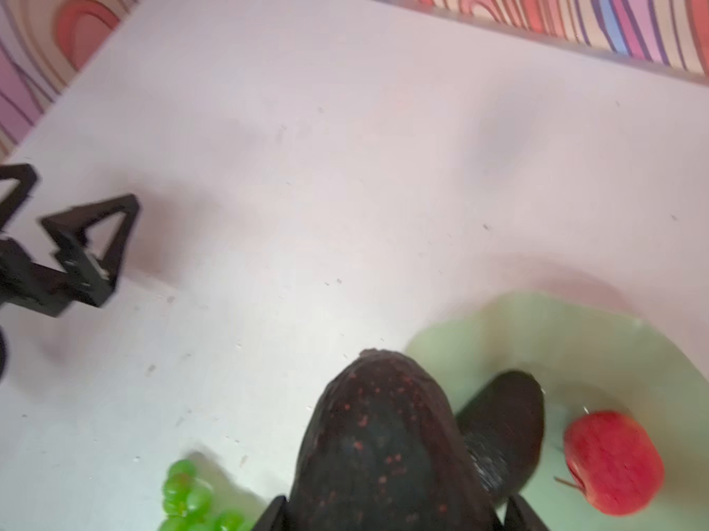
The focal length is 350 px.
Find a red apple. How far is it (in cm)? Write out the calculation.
Location: (615, 462)
Endpoints: (577, 482), (650, 440)
Span in the image = sqrt((650 - 577)^2 + (482 - 440)^2) = 84 px
Actual span: about 5.1 cm
Distance from the camera = focal length * actual span / span in the image = 350 * 5.1 / 84 = 21.2 cm
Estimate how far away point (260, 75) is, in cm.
41.7
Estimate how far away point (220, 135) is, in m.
0.398
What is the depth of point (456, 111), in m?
0.366
